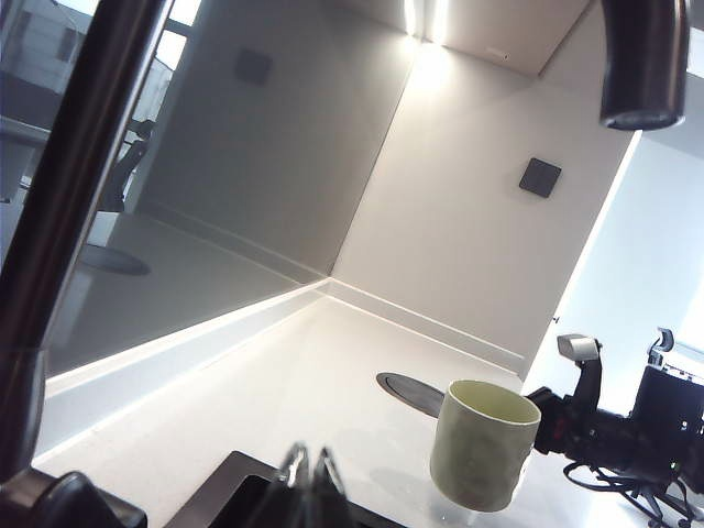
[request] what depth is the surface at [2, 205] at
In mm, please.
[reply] 277 millimetres.
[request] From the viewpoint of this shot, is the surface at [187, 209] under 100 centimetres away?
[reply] yes
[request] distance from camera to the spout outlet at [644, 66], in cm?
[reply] About 15.2 centimetres.
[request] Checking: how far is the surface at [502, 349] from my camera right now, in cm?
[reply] 136.6 centimetres, roughly.
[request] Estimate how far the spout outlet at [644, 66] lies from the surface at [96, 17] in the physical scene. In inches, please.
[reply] I'd say 7.4 inches.
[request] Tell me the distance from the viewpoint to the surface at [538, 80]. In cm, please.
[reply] Maybe 131.7 centimetres.
